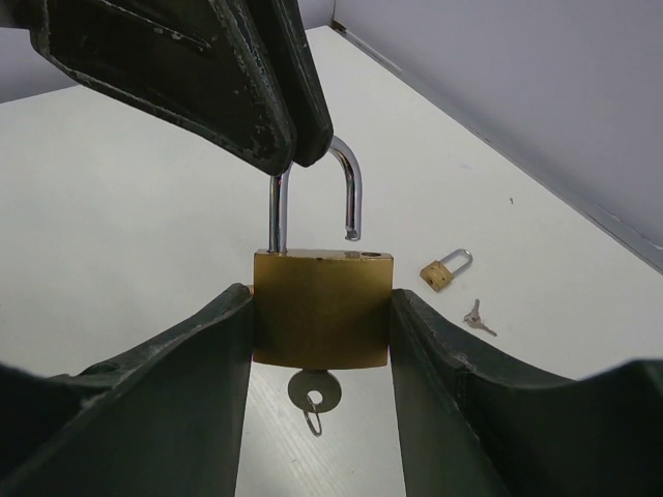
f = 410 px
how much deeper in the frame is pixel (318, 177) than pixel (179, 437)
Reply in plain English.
by 48.0 cm
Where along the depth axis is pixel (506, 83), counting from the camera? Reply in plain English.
Its depth is about 62.1 cm.
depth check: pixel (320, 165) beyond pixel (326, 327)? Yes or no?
Yes
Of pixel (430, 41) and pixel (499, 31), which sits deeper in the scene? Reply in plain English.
Pixel (430, 41), I'd say.
